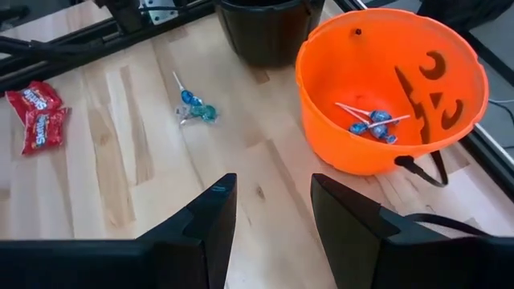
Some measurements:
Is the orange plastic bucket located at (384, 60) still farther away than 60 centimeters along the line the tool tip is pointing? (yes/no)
No.
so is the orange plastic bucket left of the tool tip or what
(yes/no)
No.
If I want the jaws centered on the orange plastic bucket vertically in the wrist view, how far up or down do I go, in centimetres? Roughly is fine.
up 4
